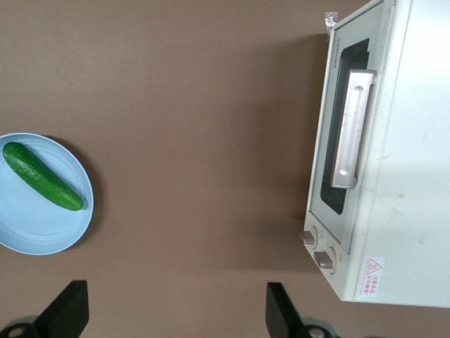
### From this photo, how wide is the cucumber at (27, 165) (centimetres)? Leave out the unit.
4.0

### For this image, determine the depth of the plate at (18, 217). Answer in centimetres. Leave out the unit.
56.5

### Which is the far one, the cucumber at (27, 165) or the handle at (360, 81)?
cucumber

